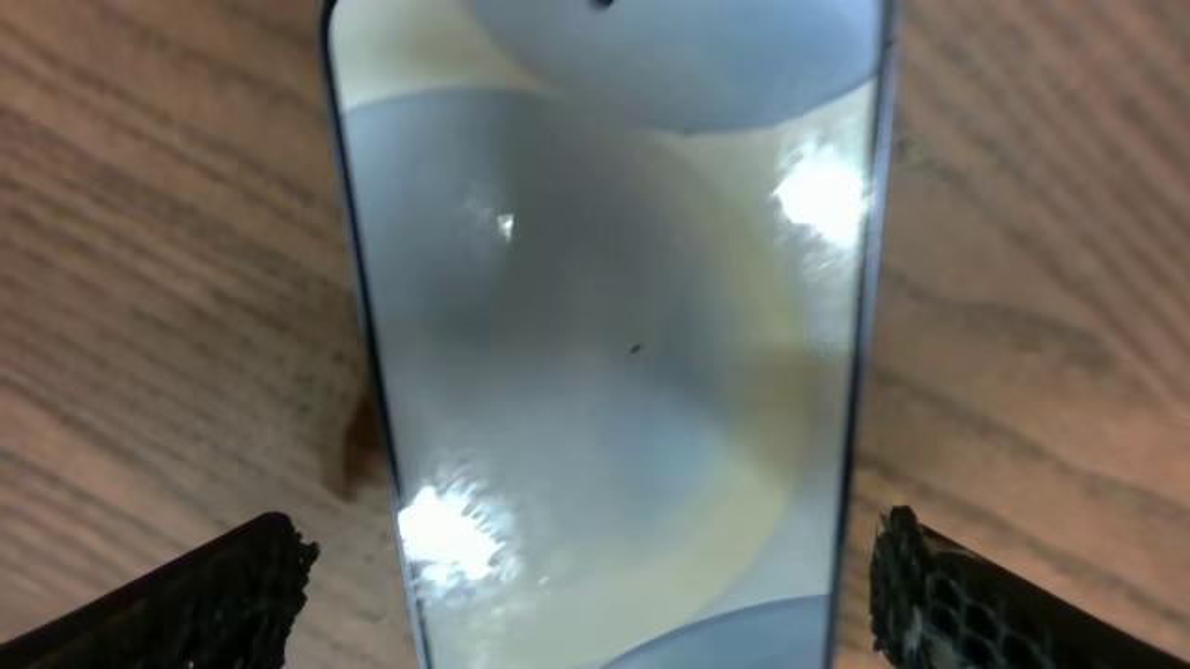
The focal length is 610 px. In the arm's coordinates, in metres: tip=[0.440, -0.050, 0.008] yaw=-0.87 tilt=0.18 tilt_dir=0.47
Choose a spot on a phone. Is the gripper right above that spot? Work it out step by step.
Phone: pixel (614, 155)
Going straight down, the gripper lands at: (590, 535)
Offset right in the picture ≈ 0.003 m
Offset up in the picture ≈ 0.060 m
Picture right, in the arm's axes = (cos(yaw), sin(yaw)) = (cos(-0.87), sin(-0.87)) = (0.645, -0.764)
Picture up, in the arm's axes = (-sin(yaw), cos(yaw)) = (0.764, 0.645)
Move = offset right * picture right + offset up * picture up = 0.003 * (0.645, -0.764) + 0.060 * (0.764, 0.645) = (0.048, 0.036) m
Goal = tip + move = (0.440, -0.050) + (0.048, 0.036) = (0.488, -0.014) m
Distance to move = sqrt(0.048^2 + 0.036^2) = 0.060 m
Lined up (within 0.02 m)? 0.060 >= 0.02, so no
